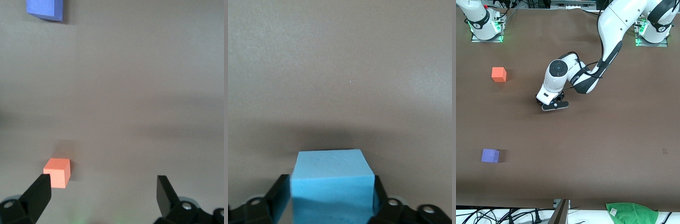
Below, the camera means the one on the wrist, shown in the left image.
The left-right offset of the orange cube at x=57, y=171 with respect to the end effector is 15.8 cm left.
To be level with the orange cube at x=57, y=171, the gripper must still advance 33.7 cm.
